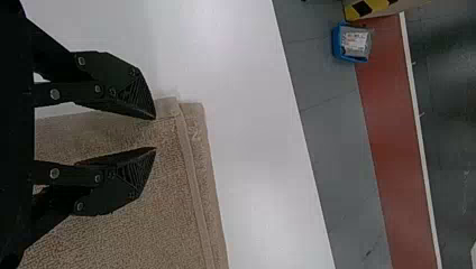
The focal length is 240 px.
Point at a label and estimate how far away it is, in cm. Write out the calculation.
Location: (356, 40)
Opposite edges: (342, 42), (366, 42)
Size in pixels = 366 − 342 = 24 px
Actual size ≈ 15.8 cm
Depth = focal length × actual size / size in pixels = 240 × 15.8 / 24 = 158.0 cm
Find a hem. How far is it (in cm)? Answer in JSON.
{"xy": [193, 185], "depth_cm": 23.9}
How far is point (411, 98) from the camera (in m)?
2.33
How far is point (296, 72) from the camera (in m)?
1.47
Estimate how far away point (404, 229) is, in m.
2.23
